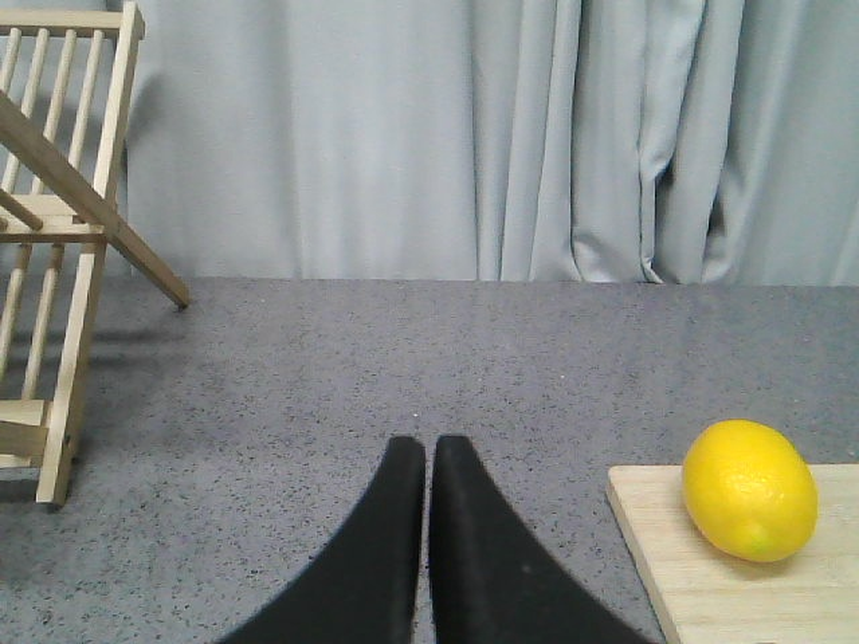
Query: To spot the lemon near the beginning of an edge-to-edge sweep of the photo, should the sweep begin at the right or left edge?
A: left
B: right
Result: B
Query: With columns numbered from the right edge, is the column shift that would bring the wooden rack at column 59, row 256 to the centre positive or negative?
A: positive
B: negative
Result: B
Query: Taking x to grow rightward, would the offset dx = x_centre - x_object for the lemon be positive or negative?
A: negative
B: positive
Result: A
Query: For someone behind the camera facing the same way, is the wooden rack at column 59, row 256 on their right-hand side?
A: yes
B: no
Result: B
